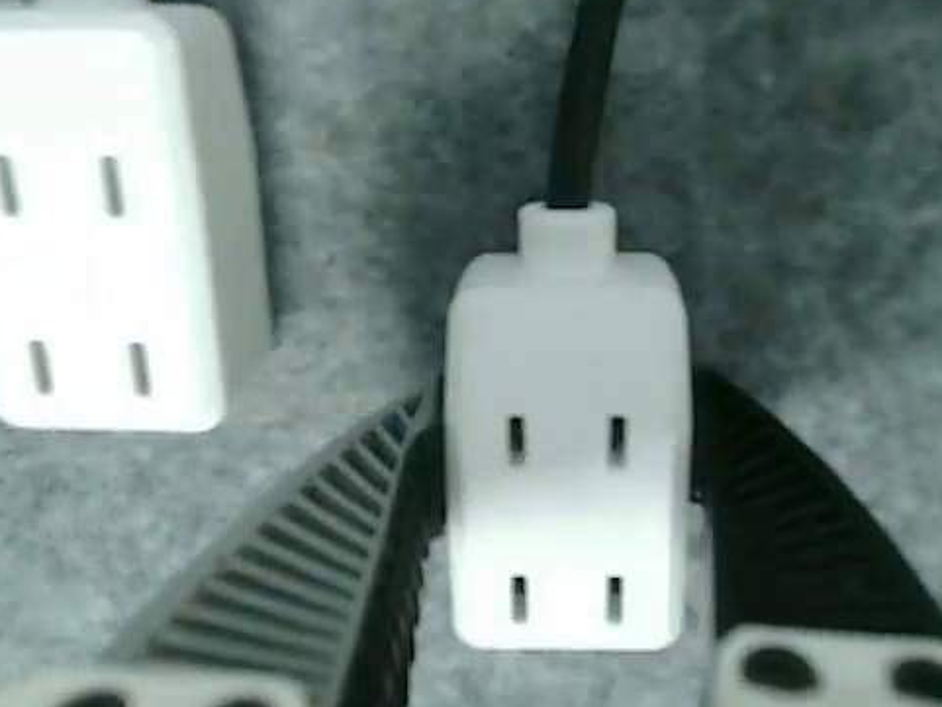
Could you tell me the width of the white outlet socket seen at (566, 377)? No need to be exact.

1in.

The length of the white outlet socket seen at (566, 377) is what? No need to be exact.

2in.

